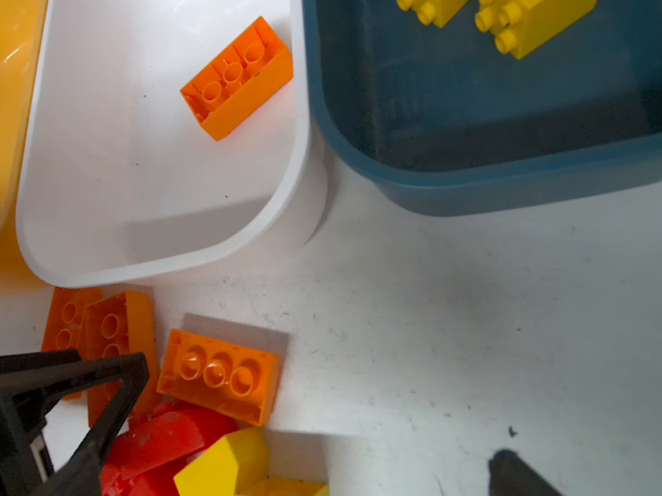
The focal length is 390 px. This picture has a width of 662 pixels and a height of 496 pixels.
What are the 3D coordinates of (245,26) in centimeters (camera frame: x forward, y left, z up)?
(25.8, 5.8, 13.9)

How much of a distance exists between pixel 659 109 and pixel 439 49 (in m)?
0.097

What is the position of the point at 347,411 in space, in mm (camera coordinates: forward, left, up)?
(186, -7, -72)

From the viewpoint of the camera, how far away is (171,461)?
179 mm

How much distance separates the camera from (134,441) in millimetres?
177

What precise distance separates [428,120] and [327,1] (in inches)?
2.84

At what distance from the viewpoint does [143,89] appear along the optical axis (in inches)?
10.76

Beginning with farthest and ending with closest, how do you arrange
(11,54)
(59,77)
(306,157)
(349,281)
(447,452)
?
(11,54) → (59,77) → (349,281) → (447,452) → (306,157)

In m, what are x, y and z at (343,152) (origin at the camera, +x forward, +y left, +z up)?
(0.142, -0.004, 0.032)

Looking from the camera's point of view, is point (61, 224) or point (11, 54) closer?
point (61, 224)

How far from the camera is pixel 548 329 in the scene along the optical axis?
0.171 meters

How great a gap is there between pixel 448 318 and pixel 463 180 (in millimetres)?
75

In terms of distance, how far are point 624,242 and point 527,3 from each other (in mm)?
101

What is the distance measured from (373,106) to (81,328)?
208 millimetres

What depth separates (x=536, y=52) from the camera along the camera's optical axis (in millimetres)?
197

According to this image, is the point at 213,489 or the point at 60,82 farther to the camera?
the point at 60,82

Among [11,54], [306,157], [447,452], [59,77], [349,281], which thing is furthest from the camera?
[11,54]

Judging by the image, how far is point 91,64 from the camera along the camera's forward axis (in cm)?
24.4

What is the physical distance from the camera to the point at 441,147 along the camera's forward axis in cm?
19.9

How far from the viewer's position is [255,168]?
229 millimetres

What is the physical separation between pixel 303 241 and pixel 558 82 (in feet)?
0.449

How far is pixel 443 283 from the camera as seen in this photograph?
187 mm

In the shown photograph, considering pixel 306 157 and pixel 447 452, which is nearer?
pixel 306 157
